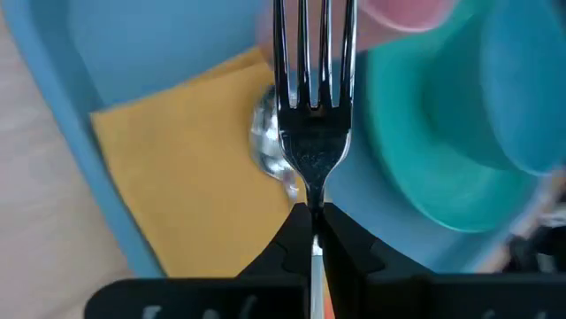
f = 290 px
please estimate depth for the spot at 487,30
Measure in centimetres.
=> around 20.3 centimetres
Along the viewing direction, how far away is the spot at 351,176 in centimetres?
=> around 24.8 centimetres
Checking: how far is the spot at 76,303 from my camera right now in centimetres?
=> around 16.0 centimetres
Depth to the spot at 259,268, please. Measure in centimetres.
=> around 6.1 centimetres
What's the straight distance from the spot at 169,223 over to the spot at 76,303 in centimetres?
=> around 6.6 centimetres
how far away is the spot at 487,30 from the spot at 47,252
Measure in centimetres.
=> around 31.5 centimetres
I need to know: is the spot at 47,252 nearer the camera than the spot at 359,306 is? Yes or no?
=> no
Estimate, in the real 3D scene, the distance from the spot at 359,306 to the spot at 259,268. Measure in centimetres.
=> around 2.3 centimetres
